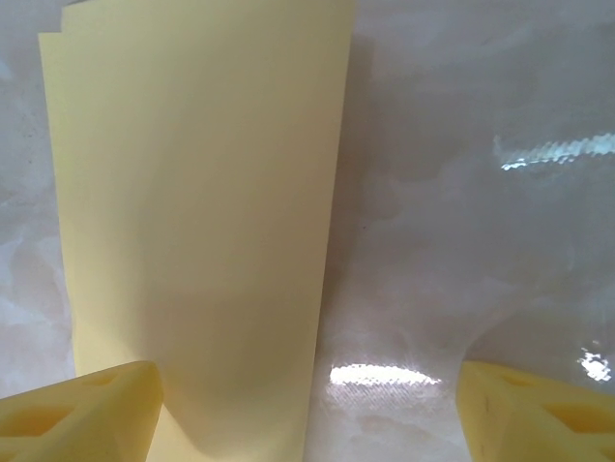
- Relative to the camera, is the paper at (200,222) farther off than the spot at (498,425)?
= Yep
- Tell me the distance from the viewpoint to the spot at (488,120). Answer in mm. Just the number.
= 78
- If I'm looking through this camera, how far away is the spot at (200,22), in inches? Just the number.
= 3.4
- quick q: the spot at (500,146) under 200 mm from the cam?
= Yep
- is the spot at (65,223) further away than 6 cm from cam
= Yep
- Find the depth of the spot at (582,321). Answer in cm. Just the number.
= 8.2
